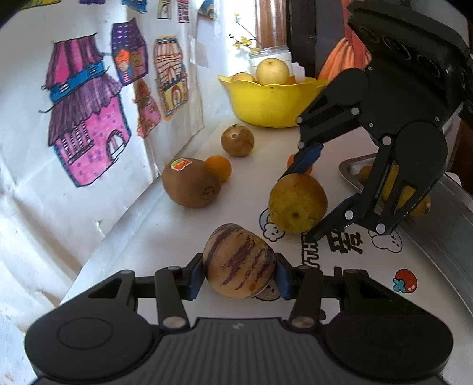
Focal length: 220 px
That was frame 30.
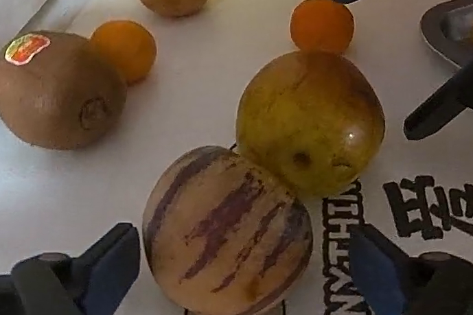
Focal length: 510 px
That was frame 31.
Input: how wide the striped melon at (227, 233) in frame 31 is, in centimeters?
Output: 4.7 cm
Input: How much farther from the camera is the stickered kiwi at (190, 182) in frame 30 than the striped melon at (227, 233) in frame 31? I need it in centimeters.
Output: 7.8 cm
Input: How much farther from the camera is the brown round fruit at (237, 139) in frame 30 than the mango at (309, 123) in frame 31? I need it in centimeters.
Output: 14.5 cm
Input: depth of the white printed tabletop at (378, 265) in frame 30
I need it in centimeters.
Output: 16.0 cm
